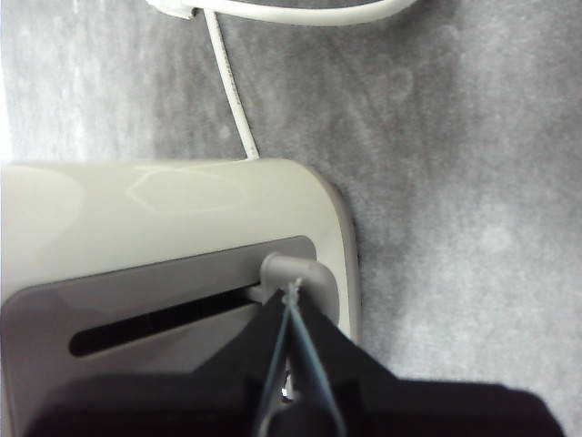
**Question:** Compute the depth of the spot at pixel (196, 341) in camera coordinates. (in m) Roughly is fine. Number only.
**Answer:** 0.13

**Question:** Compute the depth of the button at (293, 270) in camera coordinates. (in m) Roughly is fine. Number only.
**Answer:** 0.14

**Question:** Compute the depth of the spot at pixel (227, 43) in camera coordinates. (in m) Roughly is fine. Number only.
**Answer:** 0.28

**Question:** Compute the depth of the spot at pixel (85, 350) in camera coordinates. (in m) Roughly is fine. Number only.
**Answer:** 0.11

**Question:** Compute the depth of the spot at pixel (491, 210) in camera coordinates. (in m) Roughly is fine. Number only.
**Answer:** 0.17

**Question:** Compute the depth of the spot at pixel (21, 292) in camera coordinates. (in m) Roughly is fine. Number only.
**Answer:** 0.10

